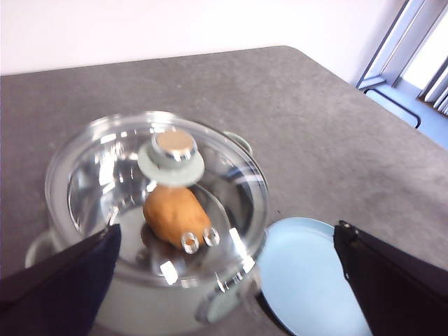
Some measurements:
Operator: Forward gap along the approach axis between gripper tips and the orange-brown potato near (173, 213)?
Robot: 21.7 cm.
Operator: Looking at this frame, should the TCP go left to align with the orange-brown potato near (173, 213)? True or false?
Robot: True.
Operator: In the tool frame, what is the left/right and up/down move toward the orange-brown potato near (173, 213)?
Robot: Left by 6.6 cm and down by 11.0 cm.
